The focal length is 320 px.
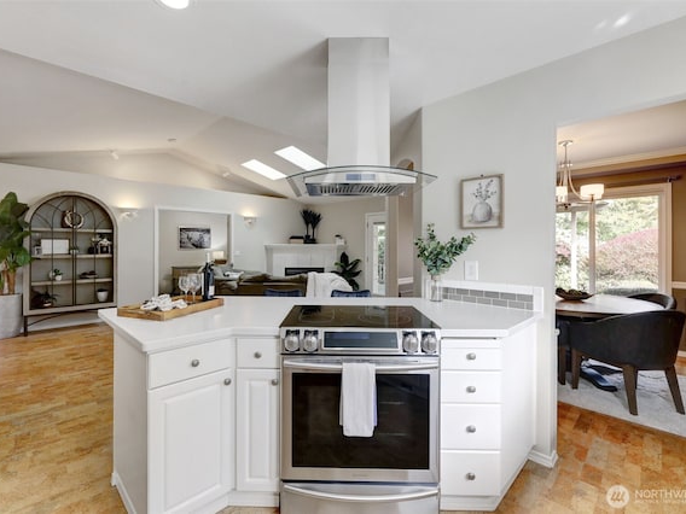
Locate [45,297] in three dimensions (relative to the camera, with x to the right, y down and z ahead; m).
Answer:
(-4.65, 0.63, 4.86)

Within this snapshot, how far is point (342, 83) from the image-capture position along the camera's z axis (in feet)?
6.39

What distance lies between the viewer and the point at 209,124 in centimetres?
542

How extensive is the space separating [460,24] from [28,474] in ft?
11.4

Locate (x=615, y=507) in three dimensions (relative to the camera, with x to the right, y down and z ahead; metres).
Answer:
(1.39, 1.28, 1.71)

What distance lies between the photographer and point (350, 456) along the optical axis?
1539mm

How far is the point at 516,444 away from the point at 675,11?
2.30 m

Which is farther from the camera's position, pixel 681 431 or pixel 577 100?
pixel 681 431

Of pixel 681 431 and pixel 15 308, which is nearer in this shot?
pixel 681 431

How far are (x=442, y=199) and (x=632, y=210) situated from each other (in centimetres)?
371

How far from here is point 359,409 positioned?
4.85ft

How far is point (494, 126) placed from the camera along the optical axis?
2226 mm

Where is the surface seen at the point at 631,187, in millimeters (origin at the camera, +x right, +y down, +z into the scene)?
(3793, -916, 4424)

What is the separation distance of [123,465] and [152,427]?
1.78ft

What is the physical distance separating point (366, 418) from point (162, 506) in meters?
0.95

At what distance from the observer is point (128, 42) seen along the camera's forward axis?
1817mm

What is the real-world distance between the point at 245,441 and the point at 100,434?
1.41m

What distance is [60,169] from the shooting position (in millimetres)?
5468

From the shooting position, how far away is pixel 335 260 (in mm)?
8279

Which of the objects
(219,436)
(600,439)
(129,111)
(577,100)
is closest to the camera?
(219,436)

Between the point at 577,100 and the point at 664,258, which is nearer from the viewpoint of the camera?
the point at 577,100

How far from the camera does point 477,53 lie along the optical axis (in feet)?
6.41

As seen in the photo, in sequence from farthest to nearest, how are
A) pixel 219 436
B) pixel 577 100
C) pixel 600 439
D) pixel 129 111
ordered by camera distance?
pixel 129 111
pixel 600 439
pixel 577 100
pixel 219 436
